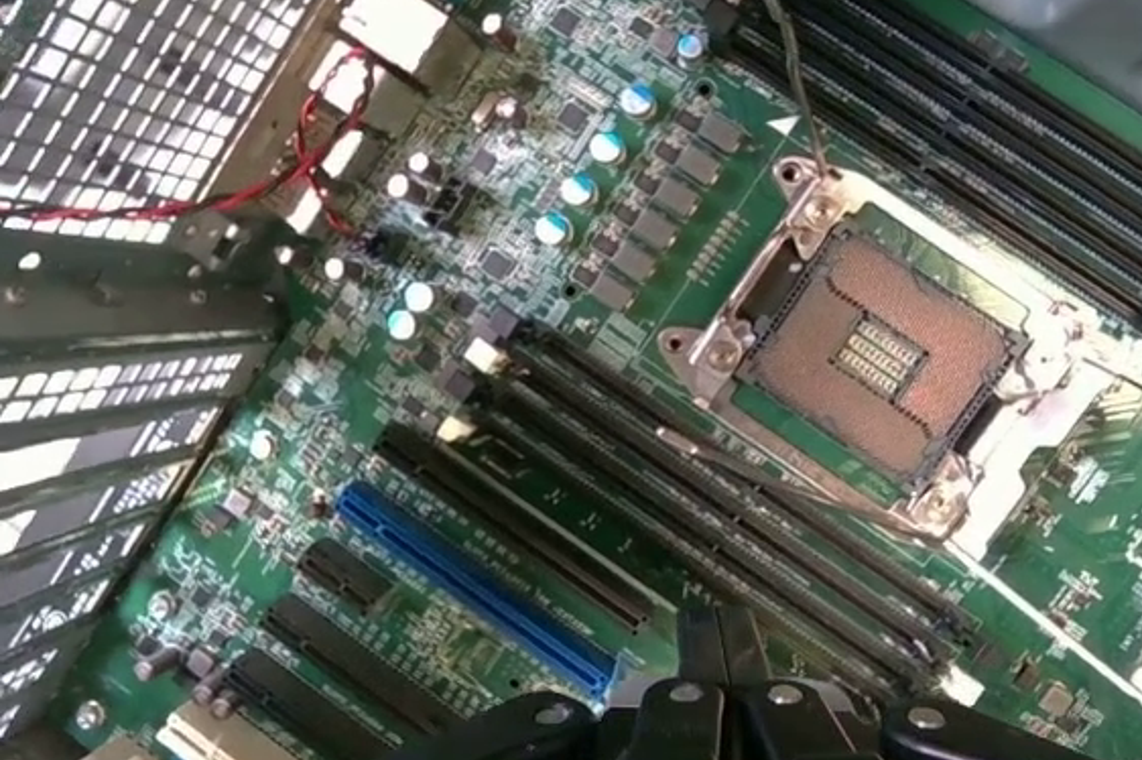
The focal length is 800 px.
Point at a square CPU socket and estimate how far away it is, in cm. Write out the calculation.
Location: (876, 348)
Opposite edges: (789, 295), (970, 418)
Apparent span = √((970 - 789)² + (418 - 295)²) = 219 px
Physical span ≈ 5.8 cm
Depth = focal length · physical span / apparent span = 800 · 5.8 / 219 = 21.2 cm
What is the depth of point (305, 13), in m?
0.192
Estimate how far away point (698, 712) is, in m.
0.099
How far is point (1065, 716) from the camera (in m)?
0.215
